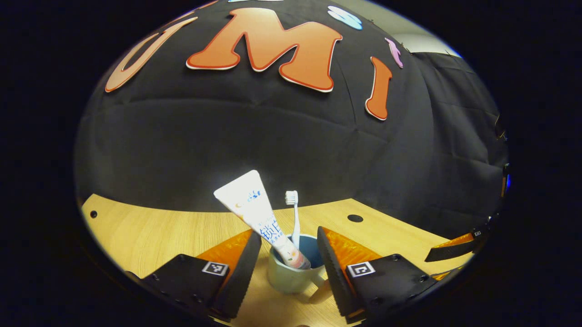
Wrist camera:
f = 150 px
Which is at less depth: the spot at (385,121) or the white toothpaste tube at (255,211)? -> The white toothpaste tube at (255,211).
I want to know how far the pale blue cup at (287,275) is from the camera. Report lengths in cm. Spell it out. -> Twelve centimetres.
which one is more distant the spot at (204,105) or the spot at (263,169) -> The spot at (263,169).
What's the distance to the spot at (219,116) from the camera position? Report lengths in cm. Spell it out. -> Twenty-five centimetres.
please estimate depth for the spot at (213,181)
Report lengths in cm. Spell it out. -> Thirty centimetres.
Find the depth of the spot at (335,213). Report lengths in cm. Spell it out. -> Forty-six centimetres.
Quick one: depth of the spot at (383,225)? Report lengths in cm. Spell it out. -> Thirty-eight centimetres.
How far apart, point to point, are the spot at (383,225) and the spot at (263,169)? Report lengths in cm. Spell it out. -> Forty-five centimetres.
